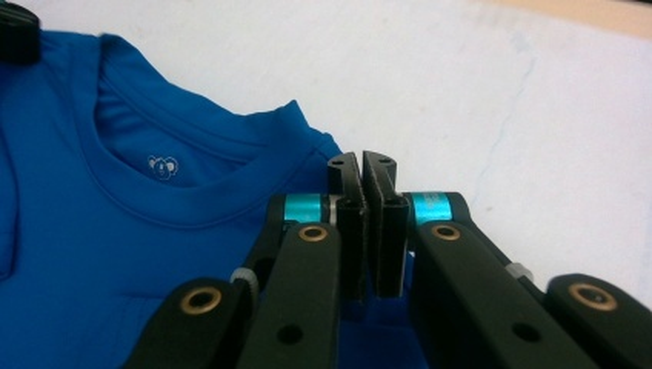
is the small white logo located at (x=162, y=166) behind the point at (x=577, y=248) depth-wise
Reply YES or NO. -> YES
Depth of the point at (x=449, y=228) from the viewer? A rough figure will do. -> around 75 mm
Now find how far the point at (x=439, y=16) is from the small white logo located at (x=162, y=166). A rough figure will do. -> around 213 mm
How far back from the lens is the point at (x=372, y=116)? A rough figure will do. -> around 195 mm
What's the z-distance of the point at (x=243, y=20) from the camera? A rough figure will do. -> around 261 mm
